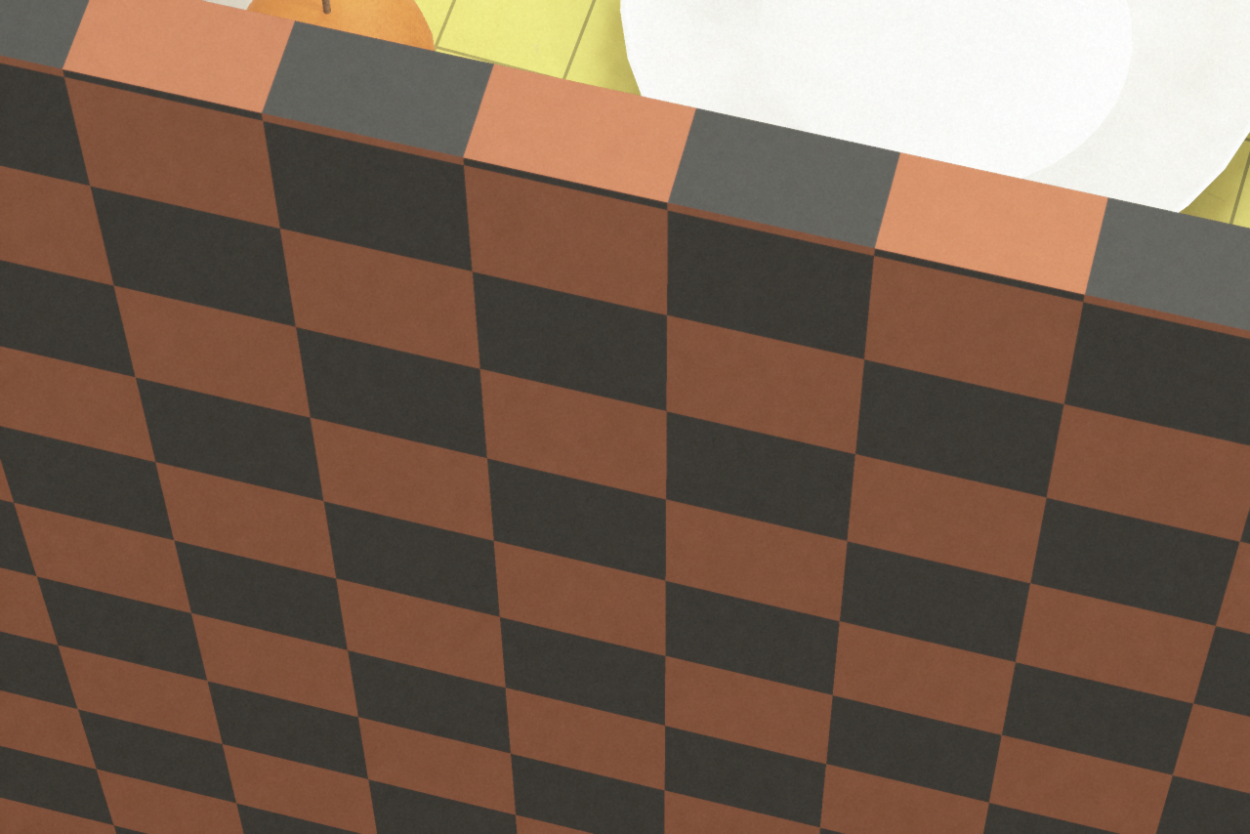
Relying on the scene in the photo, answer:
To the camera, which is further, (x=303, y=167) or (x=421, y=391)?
(x=421, y=391)

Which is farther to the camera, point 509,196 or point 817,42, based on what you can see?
point 817,42

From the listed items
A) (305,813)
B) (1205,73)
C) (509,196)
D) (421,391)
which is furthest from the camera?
(1205,73)

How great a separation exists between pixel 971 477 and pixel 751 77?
597 millimetres

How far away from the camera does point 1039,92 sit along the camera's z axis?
4.373ft

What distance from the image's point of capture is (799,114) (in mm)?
1329

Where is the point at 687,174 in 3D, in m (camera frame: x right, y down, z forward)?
(0.011, -0.042, 0.694)

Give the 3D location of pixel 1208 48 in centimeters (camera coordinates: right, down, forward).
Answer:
(19.3, -12.2, 132.9)

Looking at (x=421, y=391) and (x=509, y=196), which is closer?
(x=509, y=196)

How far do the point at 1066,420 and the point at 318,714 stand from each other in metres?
0.27

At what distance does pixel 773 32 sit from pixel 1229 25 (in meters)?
0.15

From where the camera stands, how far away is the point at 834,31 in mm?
1345

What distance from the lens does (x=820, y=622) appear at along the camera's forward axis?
82.1cm

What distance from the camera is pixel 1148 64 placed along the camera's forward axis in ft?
4.38

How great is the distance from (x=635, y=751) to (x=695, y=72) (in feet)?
1.51

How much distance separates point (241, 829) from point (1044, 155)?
43.1 centimetres

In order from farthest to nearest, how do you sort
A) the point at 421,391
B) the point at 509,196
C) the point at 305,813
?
the point at 305,813, the point at 421,391, the point at 509,196

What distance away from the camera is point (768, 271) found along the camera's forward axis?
703mm

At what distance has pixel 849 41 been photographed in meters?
1.34

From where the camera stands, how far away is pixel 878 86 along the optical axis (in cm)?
133.4

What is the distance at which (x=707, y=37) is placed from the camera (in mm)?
1336

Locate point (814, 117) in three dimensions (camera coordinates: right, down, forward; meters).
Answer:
(0.063, -0.099, 1.329)

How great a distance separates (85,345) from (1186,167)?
584 millimetres
